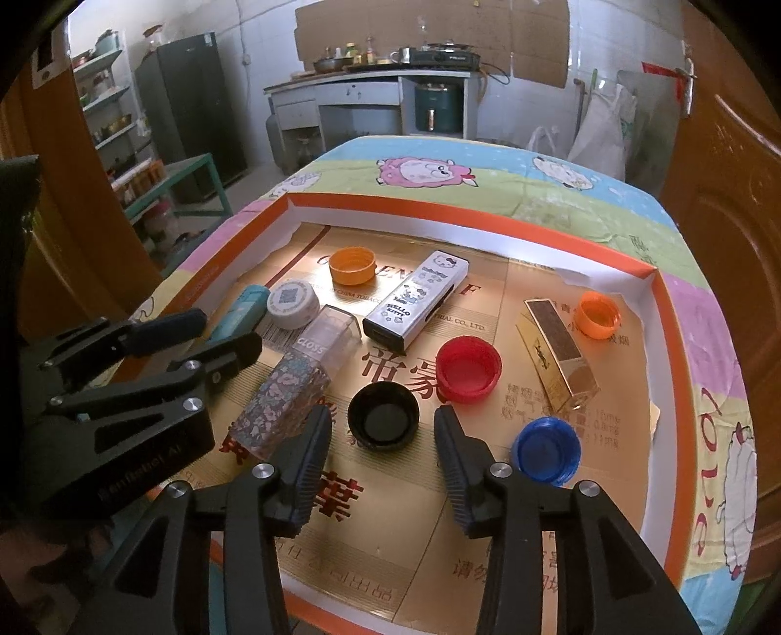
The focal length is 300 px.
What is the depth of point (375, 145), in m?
0.404
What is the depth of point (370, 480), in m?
0.117
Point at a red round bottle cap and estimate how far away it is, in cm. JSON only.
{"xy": [467, 362], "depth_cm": 13.8}
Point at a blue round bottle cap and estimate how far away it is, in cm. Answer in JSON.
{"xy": [546, 451], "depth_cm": 10.8}
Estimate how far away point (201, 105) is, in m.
1.516
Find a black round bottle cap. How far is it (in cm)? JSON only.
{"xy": [383, 413], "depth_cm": 13.1}
